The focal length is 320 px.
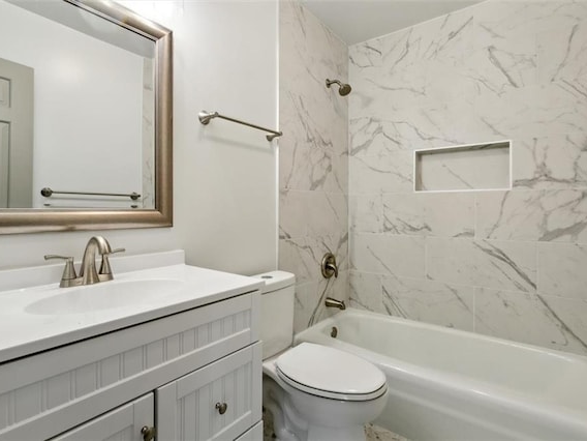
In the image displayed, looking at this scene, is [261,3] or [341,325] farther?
[341,325]

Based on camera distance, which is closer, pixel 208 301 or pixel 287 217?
pixel 208 301

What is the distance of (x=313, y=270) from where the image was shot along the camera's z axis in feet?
6.81

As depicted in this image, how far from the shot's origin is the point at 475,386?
1.33 metres

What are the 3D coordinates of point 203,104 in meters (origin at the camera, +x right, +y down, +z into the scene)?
(-0.41, -0.53, 1.45)

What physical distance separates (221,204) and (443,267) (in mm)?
1469

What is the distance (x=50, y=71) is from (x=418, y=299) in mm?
2227

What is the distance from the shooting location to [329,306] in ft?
7.10

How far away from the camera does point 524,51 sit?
1.80 meters

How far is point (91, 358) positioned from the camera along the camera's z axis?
25.5 inches

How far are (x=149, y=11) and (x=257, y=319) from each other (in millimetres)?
1253

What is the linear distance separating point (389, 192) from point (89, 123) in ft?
5.96

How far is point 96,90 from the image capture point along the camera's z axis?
1.14m

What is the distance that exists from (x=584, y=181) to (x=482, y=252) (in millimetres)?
603

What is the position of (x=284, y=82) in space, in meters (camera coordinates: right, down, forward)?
(-0.05, -0.82, 1.88)

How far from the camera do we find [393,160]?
225 centimetres

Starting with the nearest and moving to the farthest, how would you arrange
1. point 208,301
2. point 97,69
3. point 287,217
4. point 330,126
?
1. point 208,301
2. point 97,69
3. point 287,217
4. point 330,126

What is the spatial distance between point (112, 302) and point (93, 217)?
0.31 m

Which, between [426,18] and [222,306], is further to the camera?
[426,18]

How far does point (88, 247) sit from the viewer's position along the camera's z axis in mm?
1011

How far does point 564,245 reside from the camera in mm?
1711

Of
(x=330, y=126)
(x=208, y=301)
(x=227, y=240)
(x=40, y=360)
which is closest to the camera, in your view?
(x=40, y=360)

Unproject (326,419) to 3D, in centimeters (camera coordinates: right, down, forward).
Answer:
(12, 76, 121)
